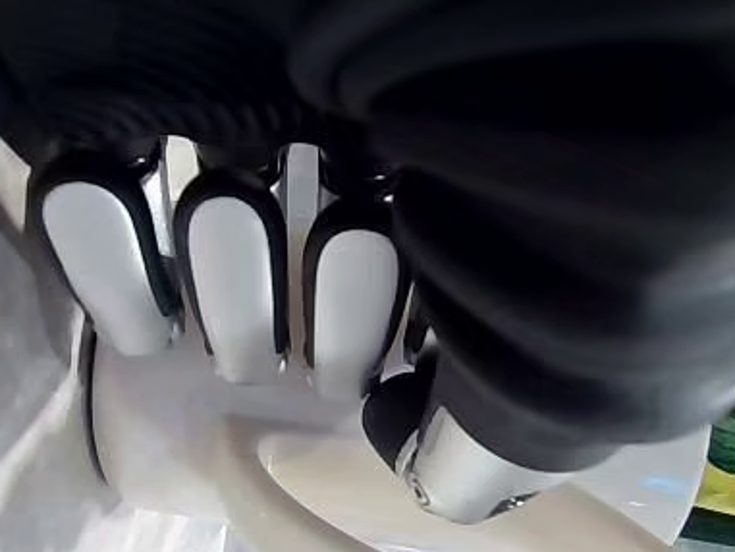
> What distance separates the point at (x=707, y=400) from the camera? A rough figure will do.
About 7 centimeters.
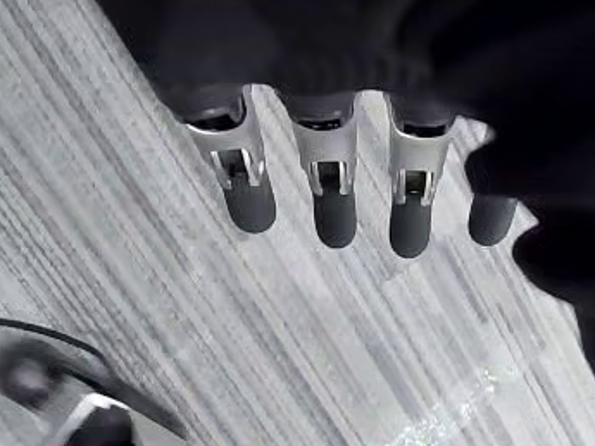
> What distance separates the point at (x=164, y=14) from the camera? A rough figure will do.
About 9 centimeters.
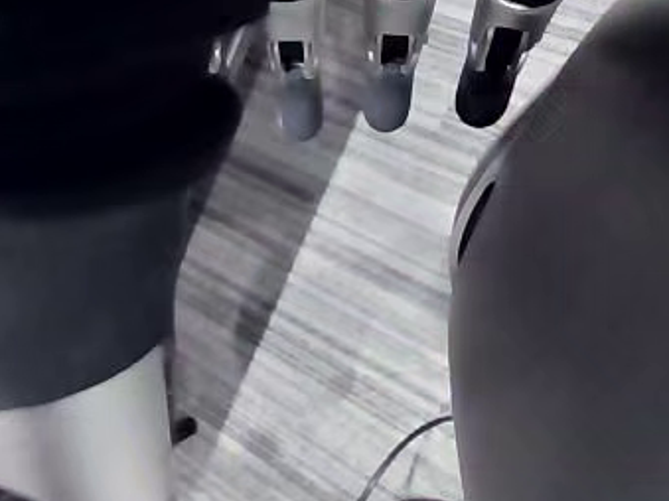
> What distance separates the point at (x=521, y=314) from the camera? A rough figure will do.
About 11 centimeters.
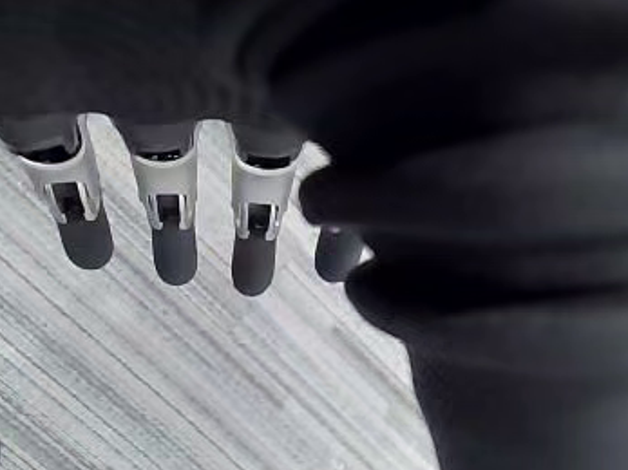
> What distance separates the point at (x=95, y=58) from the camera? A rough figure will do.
About 9 centimeters.
